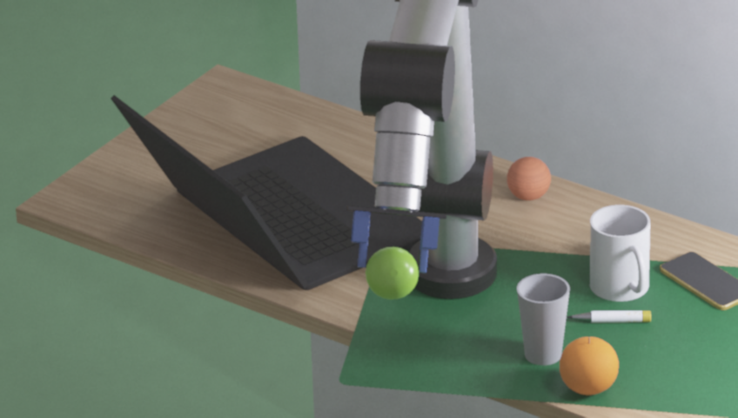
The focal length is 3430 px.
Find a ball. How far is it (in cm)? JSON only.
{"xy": [528, 178], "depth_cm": 516.1}
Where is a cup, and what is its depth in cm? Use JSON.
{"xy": [543, 316], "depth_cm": 478.2}
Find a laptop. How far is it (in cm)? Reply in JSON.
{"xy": [286, 203], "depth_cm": 519.4}
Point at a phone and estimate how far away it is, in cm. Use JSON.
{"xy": [703, 279], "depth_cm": 499.4}
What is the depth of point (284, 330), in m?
6.49
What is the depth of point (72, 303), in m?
6.58
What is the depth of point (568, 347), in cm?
475.7
